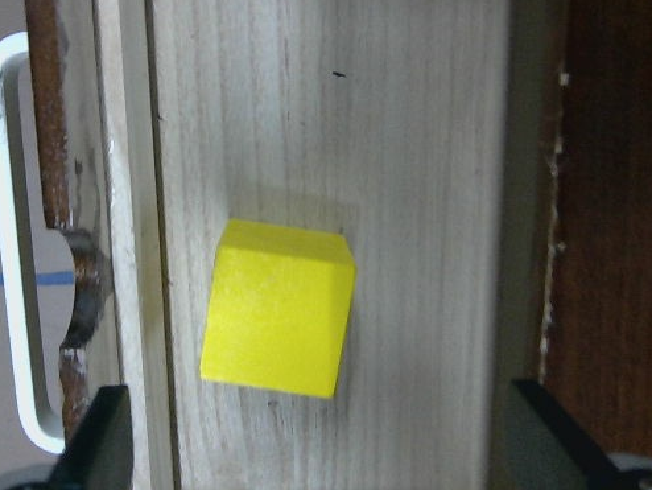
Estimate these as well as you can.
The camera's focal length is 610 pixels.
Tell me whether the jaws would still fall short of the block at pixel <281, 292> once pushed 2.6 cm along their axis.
Yes

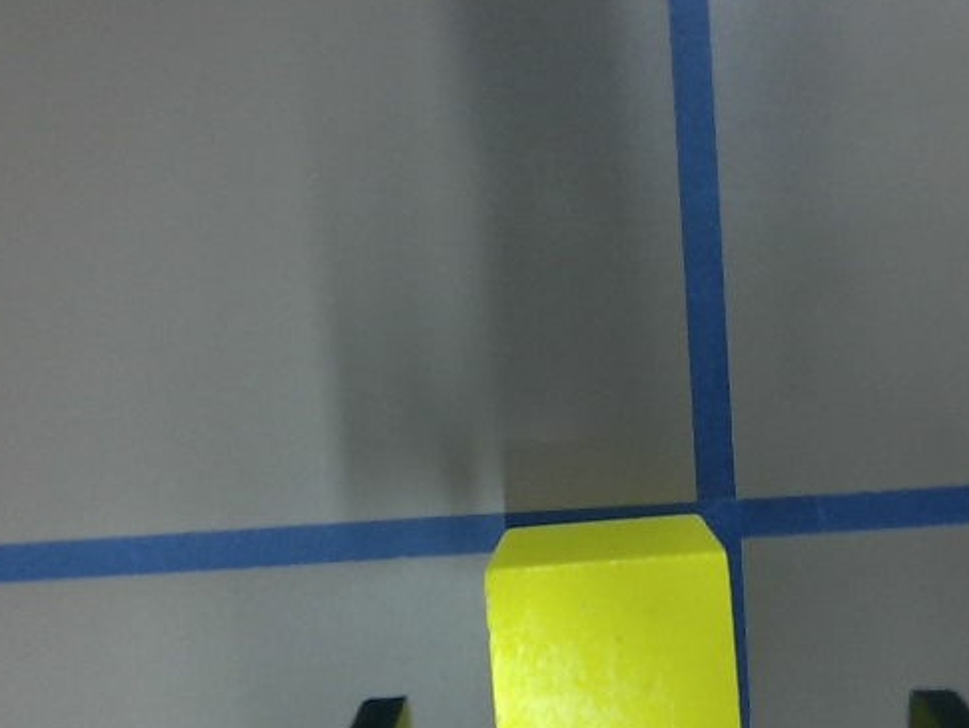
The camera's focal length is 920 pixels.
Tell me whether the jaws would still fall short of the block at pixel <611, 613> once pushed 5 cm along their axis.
No

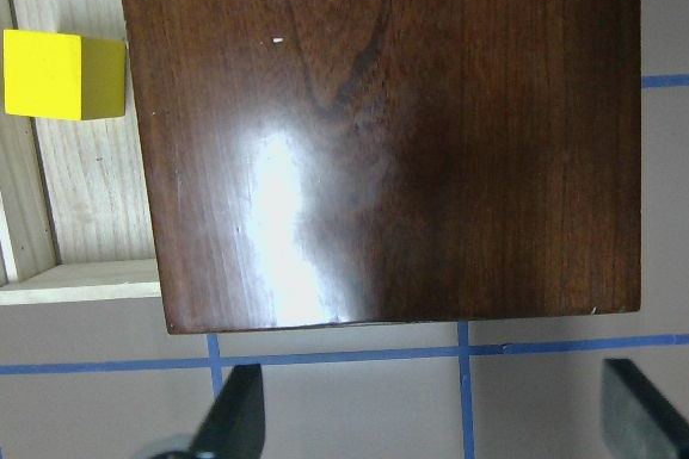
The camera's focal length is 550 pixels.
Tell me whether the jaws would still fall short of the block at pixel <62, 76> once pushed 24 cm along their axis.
No

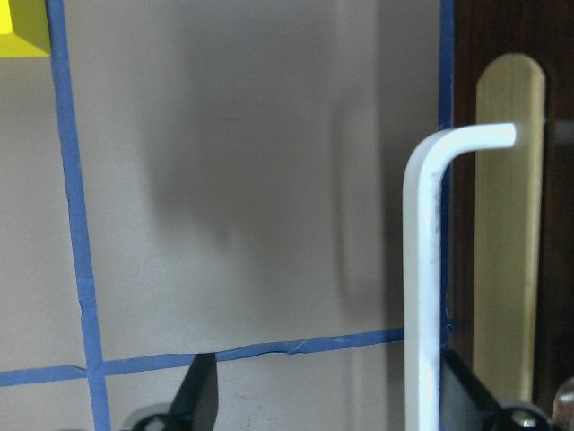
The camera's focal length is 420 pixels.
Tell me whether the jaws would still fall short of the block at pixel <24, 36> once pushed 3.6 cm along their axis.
Yes

